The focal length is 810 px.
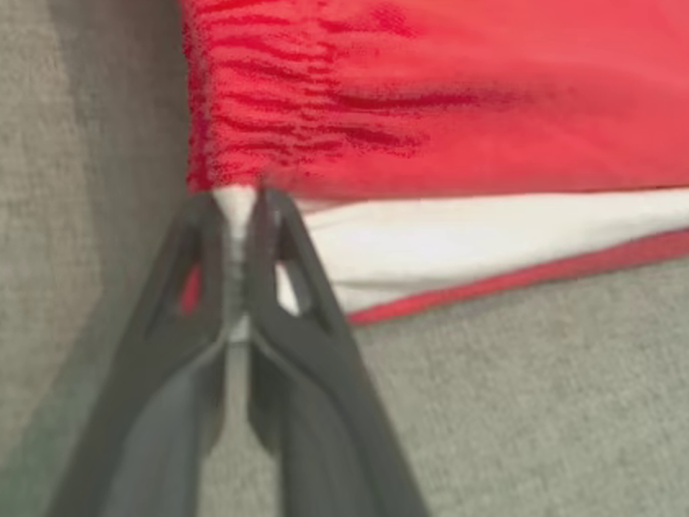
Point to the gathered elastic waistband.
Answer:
[226,4]

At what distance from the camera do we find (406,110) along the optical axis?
14.5 cm

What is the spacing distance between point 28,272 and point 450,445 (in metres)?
0.078

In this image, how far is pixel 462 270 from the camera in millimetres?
153

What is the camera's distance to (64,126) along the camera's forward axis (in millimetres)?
114

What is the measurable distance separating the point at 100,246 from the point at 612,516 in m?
0.114

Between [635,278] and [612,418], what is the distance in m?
0.041

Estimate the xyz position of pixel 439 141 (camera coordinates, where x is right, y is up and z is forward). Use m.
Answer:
(0.018, 0.022, 0.151)

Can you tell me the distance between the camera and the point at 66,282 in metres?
0.106

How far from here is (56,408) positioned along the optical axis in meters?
0.100

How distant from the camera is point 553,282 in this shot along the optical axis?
0.592ft

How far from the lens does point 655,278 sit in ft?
0.686

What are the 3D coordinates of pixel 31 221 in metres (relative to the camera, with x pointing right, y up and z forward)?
(-0.043, 0.005, 0.106)

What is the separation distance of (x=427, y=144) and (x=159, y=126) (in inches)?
1.99

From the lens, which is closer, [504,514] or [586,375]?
[504,514]

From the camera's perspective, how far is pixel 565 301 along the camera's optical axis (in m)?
0.180
